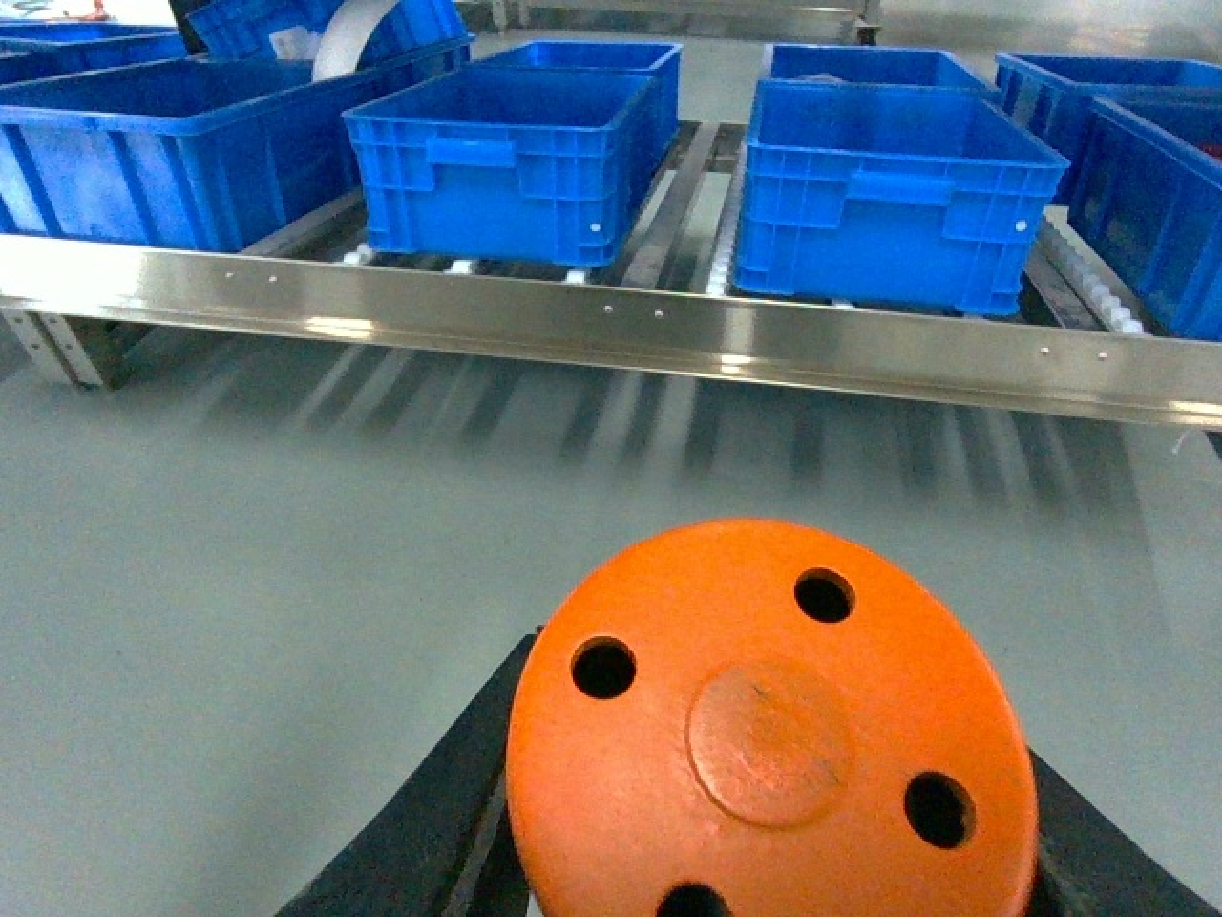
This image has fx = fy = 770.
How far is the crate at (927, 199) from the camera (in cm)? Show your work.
True size ≈ 29.9 cm
Edges: (745, 182), (1041, 210)
Size in pixels = sqrt((1041 - 745)^2 + (210 - 182)^2) = 297 px
Depth = focal length * true size / size in pixels = 770 * 29.9 / 297 = 77.5 cm
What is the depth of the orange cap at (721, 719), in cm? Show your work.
True size ≈ 4.6 cm
Edges: (512, 719), (1014, 719)
Size in pixels = 1014 - 512 = 502 px
Depth = focal length * true size / size in pixels = 770 * 4.6 / 502 = 7.1 cm
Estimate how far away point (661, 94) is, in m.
1.30
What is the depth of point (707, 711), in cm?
6.7
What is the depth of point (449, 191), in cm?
90.2
